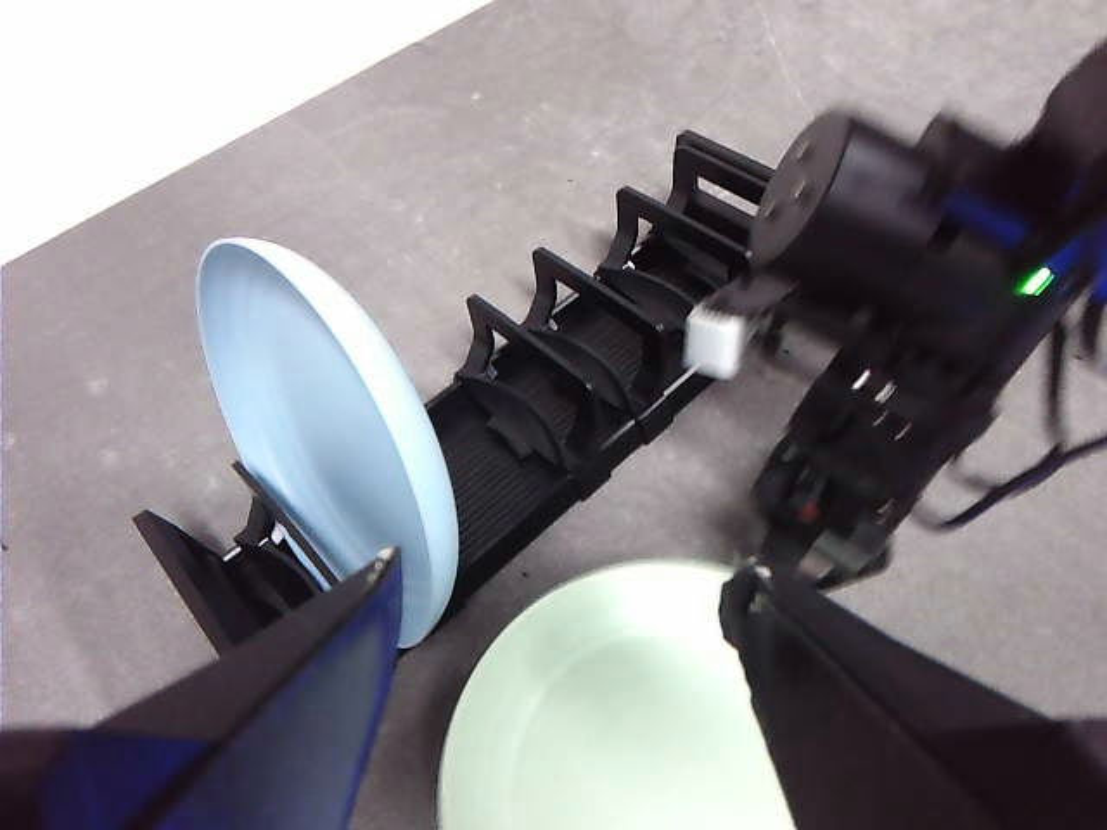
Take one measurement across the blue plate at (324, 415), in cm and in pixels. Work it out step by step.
Real span ≈ 18.6 cm
Edges: (204, 255), (452, 585)
Span in the image = √((452 - 204)² + (585 - 255)²) = 413 px
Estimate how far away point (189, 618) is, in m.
0.436
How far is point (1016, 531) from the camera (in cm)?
40.2
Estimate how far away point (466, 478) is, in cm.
46.2
